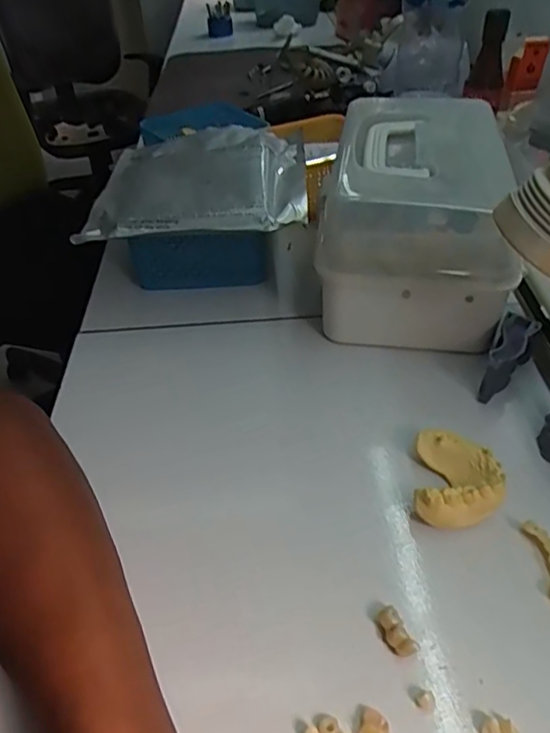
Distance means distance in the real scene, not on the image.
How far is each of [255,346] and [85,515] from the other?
0.859ft

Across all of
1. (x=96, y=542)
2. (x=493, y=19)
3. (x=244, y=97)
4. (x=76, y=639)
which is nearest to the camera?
(x=76, y=639)

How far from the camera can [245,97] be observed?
3.147 feet

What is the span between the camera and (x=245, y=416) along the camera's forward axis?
0.565 meters

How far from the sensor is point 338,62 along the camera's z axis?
41.55 inches

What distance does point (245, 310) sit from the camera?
533 millimetres

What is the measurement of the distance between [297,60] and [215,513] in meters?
0.778

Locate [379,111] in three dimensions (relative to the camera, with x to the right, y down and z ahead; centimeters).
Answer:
(9.7, -23.6, 53.7)

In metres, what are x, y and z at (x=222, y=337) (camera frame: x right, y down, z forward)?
(-0.048, -0.027, 0.533)

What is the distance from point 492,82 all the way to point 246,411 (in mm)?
569

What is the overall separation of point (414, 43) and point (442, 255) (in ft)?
1.837

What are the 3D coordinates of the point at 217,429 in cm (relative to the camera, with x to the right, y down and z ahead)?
(-5.9, 6.4, 59.1)

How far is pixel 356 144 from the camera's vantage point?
508 mm

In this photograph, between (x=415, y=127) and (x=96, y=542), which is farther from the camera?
(x=415, y=127)

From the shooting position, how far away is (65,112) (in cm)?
162.9

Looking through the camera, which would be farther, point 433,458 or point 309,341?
point 309,341

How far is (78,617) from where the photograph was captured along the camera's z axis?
255mm

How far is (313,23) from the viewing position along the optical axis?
136.5cm

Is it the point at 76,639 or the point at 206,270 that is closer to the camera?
the point at 76,639

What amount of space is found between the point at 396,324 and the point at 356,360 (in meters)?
0.049

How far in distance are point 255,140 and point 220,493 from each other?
1.227 ft

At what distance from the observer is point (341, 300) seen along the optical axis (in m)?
0.463

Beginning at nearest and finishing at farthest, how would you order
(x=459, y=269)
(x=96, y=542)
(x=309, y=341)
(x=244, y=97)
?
(x=96, y=542), (x=459, y=269), (x=309, y=341), (x=244, y=97)
